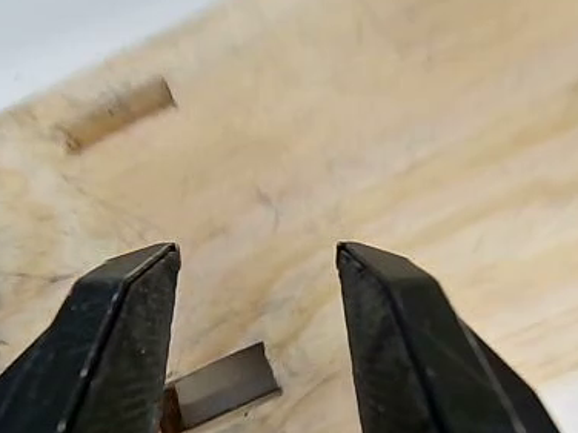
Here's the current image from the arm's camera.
- The spot at pixel (120, 352) is how far from the spot at pixel (520, 117) (cm)? Round it. Answer in a sentence.
- The spot at pixel (520, 117) and the spot at pixel (120, 352) are 12 cm apart.
- I need the actual distance from the spot at pixel (391, 194) to the spot at pixel (484, 197), not the on-screen one. (in cm) Round it. Answer in a sentence.
- A string stretched from the spot at pixel (391, 194) to the spot at pixel (484, 197) would measure 2 cm.
- I'd like the distance from the camera to the spot at pixel (279, 294). (in cm) Round it. Answer in a sentence.
- The spot at pixel (279, 294) lies at roughly 12 cm from the camera.
